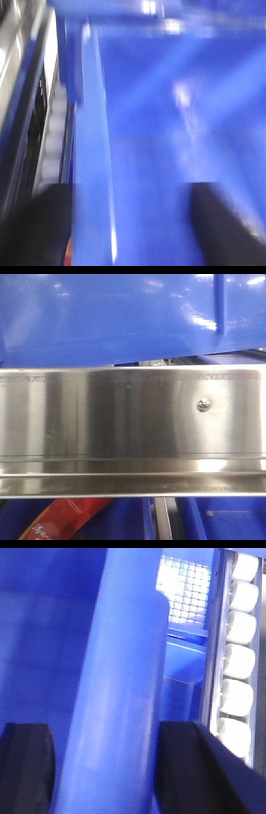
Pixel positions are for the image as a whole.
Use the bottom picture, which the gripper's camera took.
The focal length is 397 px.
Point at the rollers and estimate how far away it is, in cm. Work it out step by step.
Position in the image: (237, 663)
Endpoints: (223, 655), (256, 657)
Apparent size = √((256 - 223)² + (657 - 655)²) = 33 px
Physical size ≈ 3.0 cm
Distance = focal length · physical size / apparent size = 397 · 3.0 / 33 = 36.1 cm
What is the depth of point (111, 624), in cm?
12.0
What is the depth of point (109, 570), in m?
0.133
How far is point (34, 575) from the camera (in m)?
0.297
